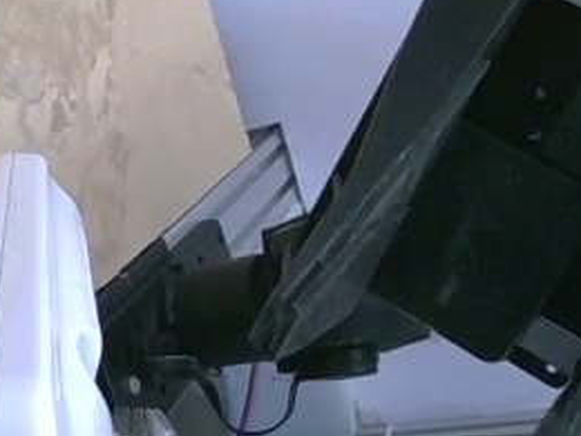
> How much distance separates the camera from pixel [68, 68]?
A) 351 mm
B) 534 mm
B) 534 mm
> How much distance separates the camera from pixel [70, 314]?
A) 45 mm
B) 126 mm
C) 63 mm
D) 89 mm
B) 126 mm
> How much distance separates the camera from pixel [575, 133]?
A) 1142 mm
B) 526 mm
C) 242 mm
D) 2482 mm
C) 242 mm
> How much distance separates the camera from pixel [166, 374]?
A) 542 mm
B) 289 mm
A) 542 mm
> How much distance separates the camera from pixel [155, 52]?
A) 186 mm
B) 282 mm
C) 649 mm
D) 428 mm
C) 649 mm
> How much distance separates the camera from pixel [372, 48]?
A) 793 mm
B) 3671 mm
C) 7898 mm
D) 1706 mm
A) 793 mm
